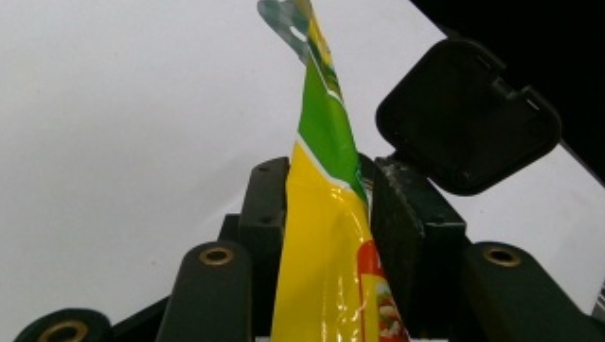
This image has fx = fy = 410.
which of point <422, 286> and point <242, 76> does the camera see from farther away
point <242, 76>
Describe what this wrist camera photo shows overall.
A black two-jaw gripper is holding a shiny yellow and green packet upright between its fingers, with some red on the packet's side. Behind it is a plain white or light grey surface. A flat black piece with rounded corners is at the upper right, next to a dark area in the corner.
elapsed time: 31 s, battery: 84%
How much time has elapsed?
31 s
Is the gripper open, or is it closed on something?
Closed on a packet
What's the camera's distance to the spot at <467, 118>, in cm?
roughly 20.4 centimetres
